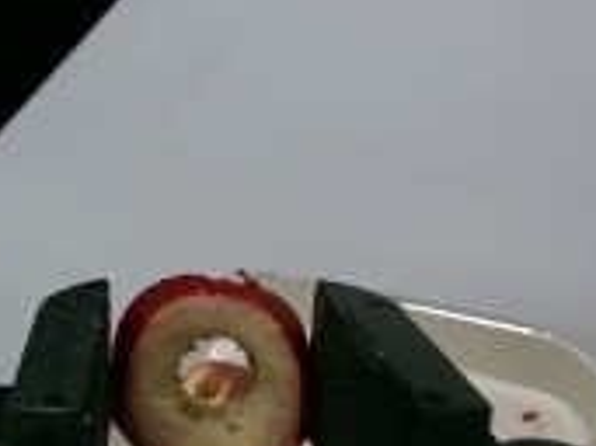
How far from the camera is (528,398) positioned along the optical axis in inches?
8.13

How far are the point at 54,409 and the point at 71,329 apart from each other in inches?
0.80

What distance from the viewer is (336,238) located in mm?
293

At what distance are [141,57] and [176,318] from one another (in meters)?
0.46

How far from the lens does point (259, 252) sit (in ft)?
1.01

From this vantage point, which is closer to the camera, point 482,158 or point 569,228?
point 569,228

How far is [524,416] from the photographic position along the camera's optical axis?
8.03 inches

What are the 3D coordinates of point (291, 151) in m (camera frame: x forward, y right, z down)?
(0.351, -0.005, -0.032)

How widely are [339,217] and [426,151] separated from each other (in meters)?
0.04

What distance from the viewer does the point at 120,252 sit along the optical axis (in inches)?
14.24

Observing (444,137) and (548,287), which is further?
(444,137)

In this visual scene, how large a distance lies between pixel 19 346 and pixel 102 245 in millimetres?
66

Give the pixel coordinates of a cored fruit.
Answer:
(210, 381)

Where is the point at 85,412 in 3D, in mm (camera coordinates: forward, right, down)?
(72, -21, 19)

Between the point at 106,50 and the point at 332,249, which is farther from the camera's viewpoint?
the point at 106,50

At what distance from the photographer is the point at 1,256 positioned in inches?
16.62

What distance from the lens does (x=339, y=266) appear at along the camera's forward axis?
28.1cm

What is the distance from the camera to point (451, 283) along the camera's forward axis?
25.1cm
